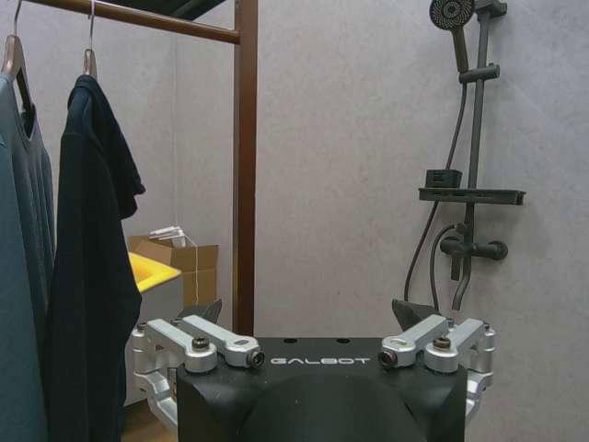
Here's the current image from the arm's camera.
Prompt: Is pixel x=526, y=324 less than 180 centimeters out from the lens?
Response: yes

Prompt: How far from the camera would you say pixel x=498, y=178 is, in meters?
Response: Close to 1.10 meters.

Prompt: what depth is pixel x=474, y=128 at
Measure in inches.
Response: Close to 43 inches.

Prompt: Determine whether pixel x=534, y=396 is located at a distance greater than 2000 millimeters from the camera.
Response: no

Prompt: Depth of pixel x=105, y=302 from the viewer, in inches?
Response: 20 inches.

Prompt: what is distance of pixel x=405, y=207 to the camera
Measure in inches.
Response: The camera is 51 inches from pixel x=405, y=207.

